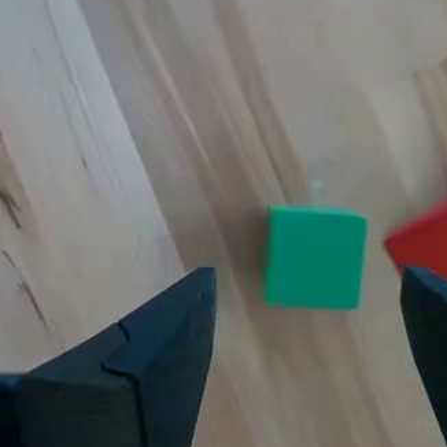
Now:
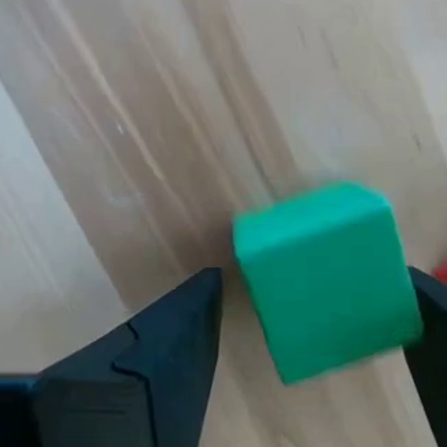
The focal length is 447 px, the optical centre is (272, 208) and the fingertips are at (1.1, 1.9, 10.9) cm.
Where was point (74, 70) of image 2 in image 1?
[163, 96]
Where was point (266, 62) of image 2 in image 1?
[283, 99]
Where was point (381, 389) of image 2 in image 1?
[349, 326]
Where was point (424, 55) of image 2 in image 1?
[381, 96]
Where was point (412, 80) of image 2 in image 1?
[373, 111]
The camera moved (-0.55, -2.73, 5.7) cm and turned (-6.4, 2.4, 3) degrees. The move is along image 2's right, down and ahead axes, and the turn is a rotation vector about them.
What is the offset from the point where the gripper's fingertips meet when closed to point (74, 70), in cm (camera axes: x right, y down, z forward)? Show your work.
Same point in image 1: (163, 96)
Lens distortion: small
Corrected for the turn = (163, 96) rotated by (6.4, -2.4, -3) degrees = (131, 46)
Disparity in x = 131 - 74 = 57 px
Pixels from centre = 131 - 272 = -141 px
Depth = (focal length · move right - pixels from centre · move ahead) / disparity = (447 · (-0.55) - (-141) · 5.7) / 57 = (-245.85 - (-803.7)) / 57 = 557.85 / 57 = 9.8 cm
Right of the camera = (x - centre x) · depth / focal length = (74 - 272) · 9.8 / 447 = -4.3 cm
Down from the camera = (y - centre y) · depth / focal length = (70 - 208) · 9.8 / 447 = -3.0 cm
From the fingertips = (right, down, depth) - fingertips = (-4.3, -3.0, 9.8) - (1.1, 1.9, 10.9) = (-5.4, -4.9, -1.1) cm
Is that point where the fingertips would close? no
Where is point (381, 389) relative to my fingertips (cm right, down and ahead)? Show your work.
Same point in image 1: (349, 326)
Lens distortion: small
Corrected for the turn = (349, 326) rotated by (6.4, -2.4, -3) degrees = (333, 270)
Disparity in y = 270 - 389 = -119 px
Pixels from centre = 270 - 208 = 62 px
Depth = (focal length · move down - pixels from centre · move ahead) / disparity = (447 · (-2.73) - 62 · 5.7) / (-119) = (-1220.31 - 353.4) / (-119) = -1573.71 / (-119) = 13.2 cm
Right of the camera = (x - centre x) · depth / focal length = (381 - 272) · 13.2 / 447 = 3.2 cm
Down from the camera = (y - centre y) · depth / focal length = (389 - 208) · 13.2 / 447 = 5.3 cm
From the fingertips = (right, down, depth) - fingertips = (3.2, 5.3, 13.2) - (1.1, 1.9, 10.9) = (2.1, 3.4, 2.3) cm
Is that point where the fingertips would close? no
